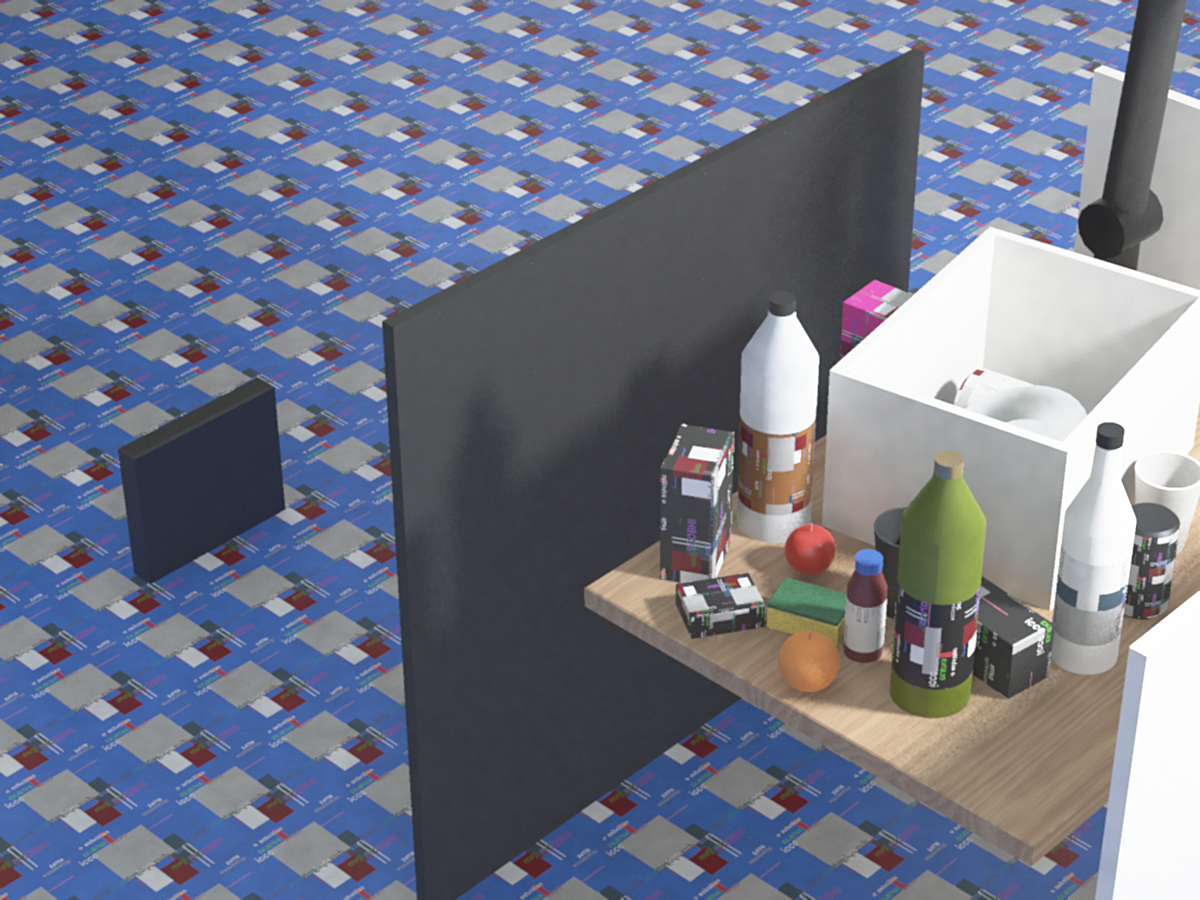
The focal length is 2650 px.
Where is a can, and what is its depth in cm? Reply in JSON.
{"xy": [1151, 561], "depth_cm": 295.7}
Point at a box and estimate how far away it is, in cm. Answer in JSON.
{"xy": [720, 605], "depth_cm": 298.4}
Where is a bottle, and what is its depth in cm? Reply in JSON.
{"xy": [938, 594], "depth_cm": 277.2}
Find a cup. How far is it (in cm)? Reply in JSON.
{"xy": [1170, 485], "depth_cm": 312.1}
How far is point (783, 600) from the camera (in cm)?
298.4
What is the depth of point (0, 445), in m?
4.606
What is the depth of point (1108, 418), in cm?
298.0
